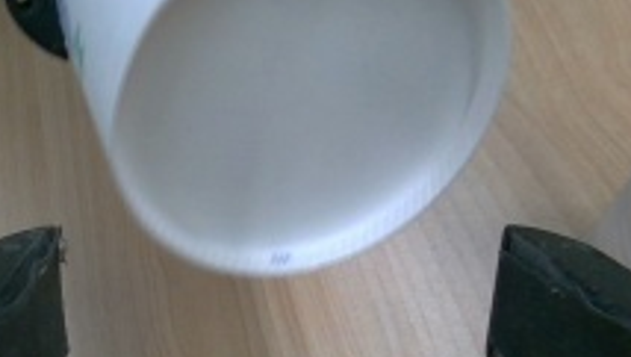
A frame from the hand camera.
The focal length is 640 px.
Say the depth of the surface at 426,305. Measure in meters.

Roughly 0.20 m.

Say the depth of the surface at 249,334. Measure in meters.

Roughly 0.20 m.

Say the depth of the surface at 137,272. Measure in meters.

Roughly 0.21 m.

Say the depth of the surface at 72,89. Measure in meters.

Roughly 0.25 m.

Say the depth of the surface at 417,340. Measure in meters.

Roughly 0.20 m.

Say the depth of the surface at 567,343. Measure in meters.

Roughly 0.08 m.

